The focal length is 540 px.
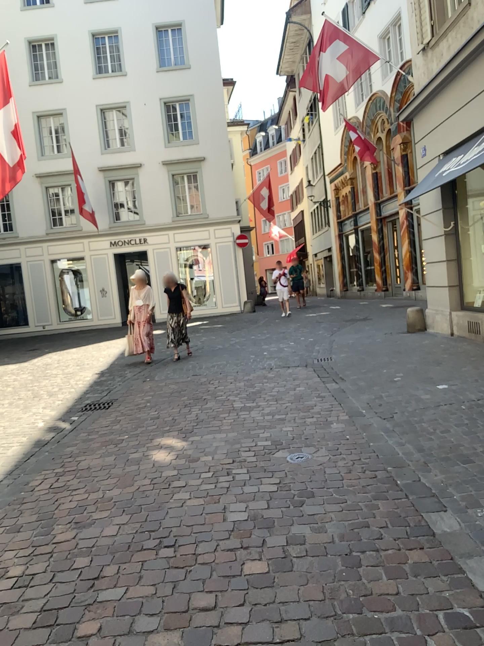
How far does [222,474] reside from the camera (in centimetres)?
368

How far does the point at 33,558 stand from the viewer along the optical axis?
2.81 meters

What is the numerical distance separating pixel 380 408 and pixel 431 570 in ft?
8.63

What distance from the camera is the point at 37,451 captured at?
4883mm

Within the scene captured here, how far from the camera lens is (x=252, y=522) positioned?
2.92 m

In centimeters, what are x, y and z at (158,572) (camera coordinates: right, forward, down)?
(-39, 248, 115)

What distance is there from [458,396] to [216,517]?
290cm

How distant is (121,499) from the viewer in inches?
134

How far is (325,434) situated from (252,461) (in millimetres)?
796

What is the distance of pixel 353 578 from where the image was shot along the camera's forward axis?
7.63 ft

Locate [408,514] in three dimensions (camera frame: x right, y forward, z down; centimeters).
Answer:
(88, 288, 103)

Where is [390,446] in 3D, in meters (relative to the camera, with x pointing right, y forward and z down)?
(1.08, 3.96, 0.92)

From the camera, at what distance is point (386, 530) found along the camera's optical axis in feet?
8.97

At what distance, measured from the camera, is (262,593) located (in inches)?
89.0

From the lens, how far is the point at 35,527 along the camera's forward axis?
125 inches
